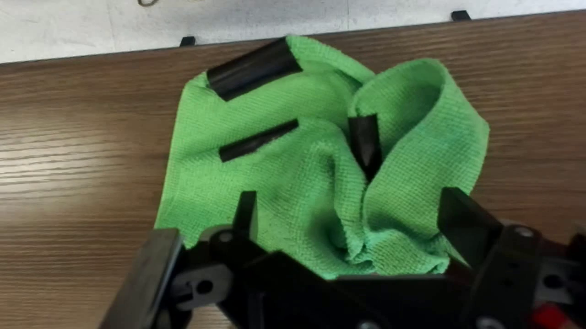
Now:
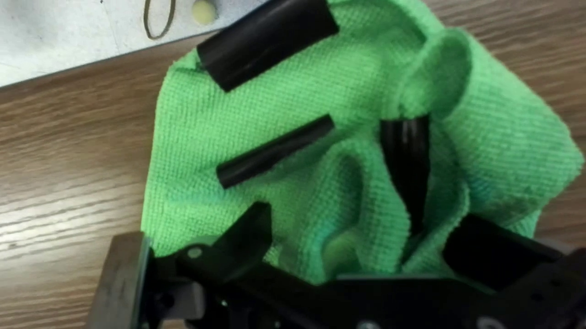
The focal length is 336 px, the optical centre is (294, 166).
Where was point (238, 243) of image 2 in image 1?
on the gripper
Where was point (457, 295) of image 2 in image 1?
on the gripper
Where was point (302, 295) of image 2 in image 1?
on the gripper
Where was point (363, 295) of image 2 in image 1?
on the gripper
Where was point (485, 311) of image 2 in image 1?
on the gripper
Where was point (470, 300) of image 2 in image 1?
on the gripper
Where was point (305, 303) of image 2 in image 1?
on the gripper
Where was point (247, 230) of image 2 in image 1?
on the gripper
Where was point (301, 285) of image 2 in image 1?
on the gripper
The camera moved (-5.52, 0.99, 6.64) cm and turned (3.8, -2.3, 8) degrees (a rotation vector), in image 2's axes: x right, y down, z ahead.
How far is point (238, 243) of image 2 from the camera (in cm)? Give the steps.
In image 1: it moves with the camera, so can't triangulate
Estimated depth: about 11.1 cm
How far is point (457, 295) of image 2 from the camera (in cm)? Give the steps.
In image 1: it moves with the camera, so can't triangulate
Estimated depth: about 8.4 cm
